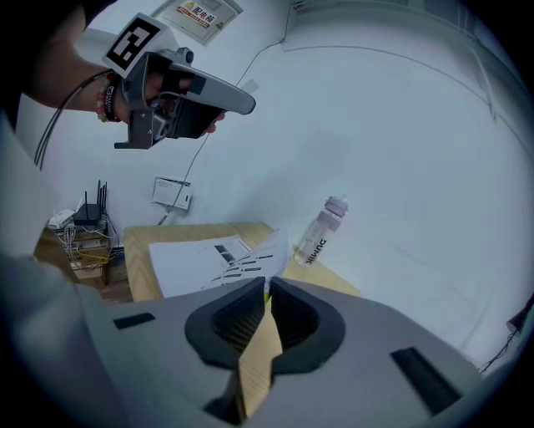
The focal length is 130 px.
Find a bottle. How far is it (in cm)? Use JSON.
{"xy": [330, 216], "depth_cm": 40.9}
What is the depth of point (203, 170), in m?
0.997
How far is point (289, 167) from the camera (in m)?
0.651
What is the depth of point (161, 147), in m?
0.686
